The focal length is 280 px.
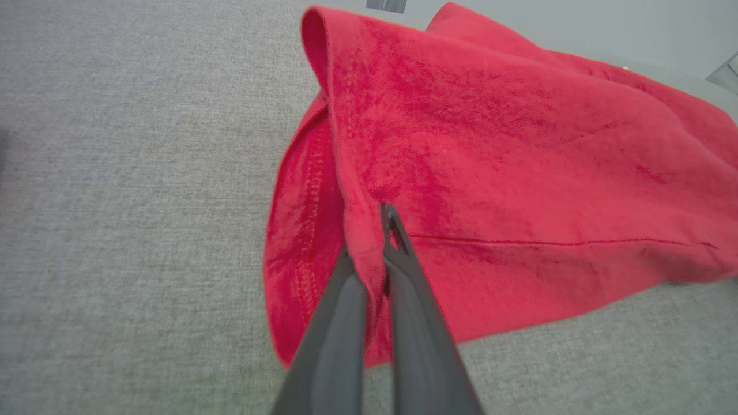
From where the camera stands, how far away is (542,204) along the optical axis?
12.2cm

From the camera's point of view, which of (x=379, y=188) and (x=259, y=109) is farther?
(x=259, y=109)

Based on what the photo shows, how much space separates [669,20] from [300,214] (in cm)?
97.3

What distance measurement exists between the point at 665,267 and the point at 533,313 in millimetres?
77

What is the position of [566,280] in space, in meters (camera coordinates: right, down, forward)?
(0.086, 0.035, 0.120)

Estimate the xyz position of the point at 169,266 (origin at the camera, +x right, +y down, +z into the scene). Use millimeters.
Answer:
(-72, 24, 101)

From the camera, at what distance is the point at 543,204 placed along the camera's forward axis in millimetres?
122

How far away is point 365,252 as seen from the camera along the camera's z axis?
79 mm

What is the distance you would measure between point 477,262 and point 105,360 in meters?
0.13

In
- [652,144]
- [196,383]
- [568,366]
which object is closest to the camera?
[196,383]

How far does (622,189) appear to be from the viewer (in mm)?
132

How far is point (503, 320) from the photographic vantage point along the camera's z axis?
0.11 metres

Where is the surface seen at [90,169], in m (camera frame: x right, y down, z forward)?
(-0.117, -0.013, 0.115)

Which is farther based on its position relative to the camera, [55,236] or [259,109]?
[259,109]

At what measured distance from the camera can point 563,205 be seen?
4.85 inches

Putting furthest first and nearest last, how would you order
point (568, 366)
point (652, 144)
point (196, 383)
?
point (652, 144), point (568, 366), point (196, 383)

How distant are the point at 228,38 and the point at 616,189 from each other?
24.0 cm

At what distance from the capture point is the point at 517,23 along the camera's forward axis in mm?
581

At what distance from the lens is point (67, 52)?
0.503 ft

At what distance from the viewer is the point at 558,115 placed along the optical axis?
12.3 cm

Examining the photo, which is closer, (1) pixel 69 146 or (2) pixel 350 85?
(2) pixel 350 85

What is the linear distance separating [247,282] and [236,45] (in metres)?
0.16

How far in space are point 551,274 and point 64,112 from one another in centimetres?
23.7
